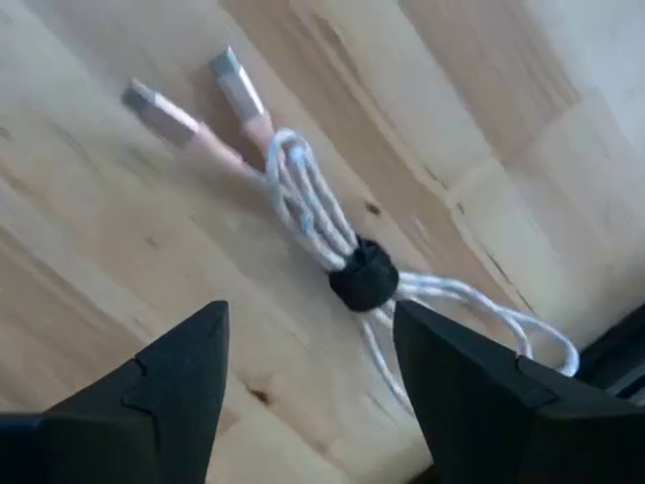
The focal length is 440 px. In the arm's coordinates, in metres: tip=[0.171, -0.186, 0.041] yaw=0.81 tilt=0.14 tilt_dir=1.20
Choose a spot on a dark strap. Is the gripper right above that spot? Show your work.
Dark strap: at (366, 281)
Where the gripper would land: (286, 246)
Gap right in the image ~ 0.025 m
Gap up in the image ~ -0.008 m
Image right, in the arm's axes = (cos(yaw), sin(yaw)) = (cos(0.81), sin(0.81)) = (0.689, 0.724)
Image up, in the arm's axes = (-sin(yaw), cos(yaw)) = (-0.724, 0.689)
Move = gap right * image right + gap up * image up = 0.025 * (0.689, 0.724) + (-0.008) * (-0.724, 0.689) = (0.023, 0.013) m
Target = tip + move = (0.171, -0.186) + (0.023, 0.013) = (0.194, -0.173) m
Length of the move = sqrt(0.023**2 + 0.013**2) = 0.026 m
Lined up (within 0.02 m)? 0.026 >= 0.02, so no
